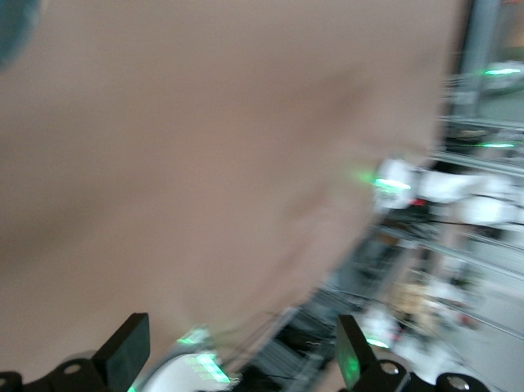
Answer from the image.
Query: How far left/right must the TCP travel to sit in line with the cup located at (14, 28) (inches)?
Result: 9.8in to the left to line up with the cup located at (14, 28).
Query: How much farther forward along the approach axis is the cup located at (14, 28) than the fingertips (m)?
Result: 0.185m along the approach axis.
